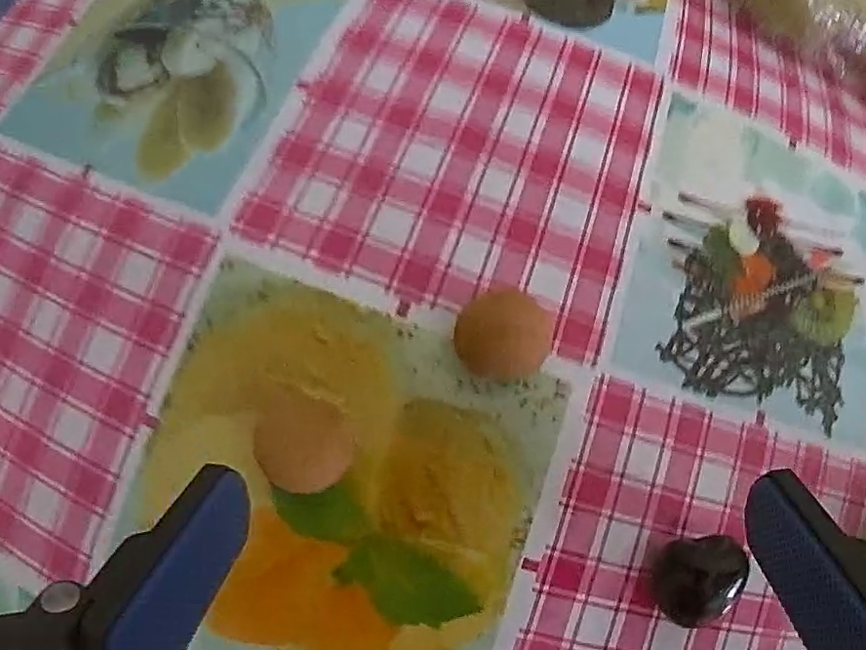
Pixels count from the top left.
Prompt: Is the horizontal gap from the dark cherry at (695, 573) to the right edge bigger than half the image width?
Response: no

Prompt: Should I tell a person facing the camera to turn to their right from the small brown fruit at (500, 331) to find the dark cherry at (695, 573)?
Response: no

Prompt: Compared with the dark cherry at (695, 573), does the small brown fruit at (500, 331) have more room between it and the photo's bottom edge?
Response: yes

